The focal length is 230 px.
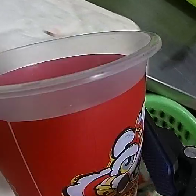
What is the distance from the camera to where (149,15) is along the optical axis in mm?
403

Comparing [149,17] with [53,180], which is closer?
[53,180]

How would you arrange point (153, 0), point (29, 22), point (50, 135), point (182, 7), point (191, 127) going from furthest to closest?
1. point (182, 7)
2. point (153, 0)
3. point (191, 127)
4. point (29, 22)
5. point (50, 135)

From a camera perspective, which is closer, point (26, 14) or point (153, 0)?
point (26, 14)

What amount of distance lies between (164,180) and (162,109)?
0.306 m

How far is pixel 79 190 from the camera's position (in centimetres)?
8.4

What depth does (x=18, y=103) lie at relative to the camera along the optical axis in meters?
0.065

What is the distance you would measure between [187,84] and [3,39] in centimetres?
30.0

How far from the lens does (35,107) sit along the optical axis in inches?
2.59

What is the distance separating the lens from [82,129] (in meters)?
0.072

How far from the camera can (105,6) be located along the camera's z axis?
357 millimetres

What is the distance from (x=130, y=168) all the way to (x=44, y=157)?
0.127 feet

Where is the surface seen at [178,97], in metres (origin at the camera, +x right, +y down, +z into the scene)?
(0.137, 0.004, 0.372)

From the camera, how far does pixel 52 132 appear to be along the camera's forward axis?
7.0cm

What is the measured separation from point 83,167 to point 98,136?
1.3cm

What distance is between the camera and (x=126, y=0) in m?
0.390

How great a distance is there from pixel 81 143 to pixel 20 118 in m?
0.021

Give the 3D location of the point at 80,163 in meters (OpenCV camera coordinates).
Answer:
(-0.006, 0.023, 0.078)

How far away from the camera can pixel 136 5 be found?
398 mm

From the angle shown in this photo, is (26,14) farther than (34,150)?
Yes

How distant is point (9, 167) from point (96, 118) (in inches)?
1.59

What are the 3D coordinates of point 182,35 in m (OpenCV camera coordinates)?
(0.175, -0.118, 0.428)

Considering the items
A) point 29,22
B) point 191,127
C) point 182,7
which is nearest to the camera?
point 29,22
